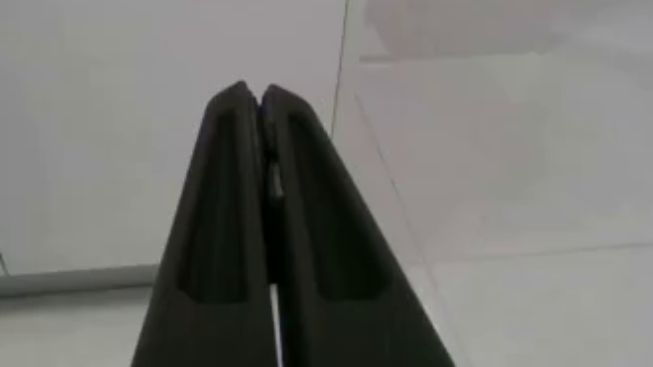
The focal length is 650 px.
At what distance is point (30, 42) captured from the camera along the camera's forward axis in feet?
1.769

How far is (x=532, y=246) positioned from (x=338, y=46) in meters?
0.505

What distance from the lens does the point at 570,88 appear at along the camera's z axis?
123.2cm

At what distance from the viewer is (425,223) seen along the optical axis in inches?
38.90

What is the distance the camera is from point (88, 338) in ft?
2.667

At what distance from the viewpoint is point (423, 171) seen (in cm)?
106.2

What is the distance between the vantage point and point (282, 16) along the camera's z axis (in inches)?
22.76

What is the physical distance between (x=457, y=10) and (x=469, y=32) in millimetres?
64

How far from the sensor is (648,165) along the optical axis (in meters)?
1.116

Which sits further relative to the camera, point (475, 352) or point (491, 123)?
point (491, 123)

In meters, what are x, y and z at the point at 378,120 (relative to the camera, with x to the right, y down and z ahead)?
(0.082, -0.111, 1.139)

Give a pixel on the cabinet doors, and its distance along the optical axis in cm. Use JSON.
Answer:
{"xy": [78, 4], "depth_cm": 52.5}

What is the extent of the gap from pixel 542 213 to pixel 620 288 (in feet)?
0.464

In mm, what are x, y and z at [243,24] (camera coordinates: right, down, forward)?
(-77, -144, 575)

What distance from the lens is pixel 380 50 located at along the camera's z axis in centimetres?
128.1

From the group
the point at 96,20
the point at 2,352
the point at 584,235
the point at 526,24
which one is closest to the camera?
the point at 96,20

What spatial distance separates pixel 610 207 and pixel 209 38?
71.7 cm

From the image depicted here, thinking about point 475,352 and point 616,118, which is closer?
point 475,352
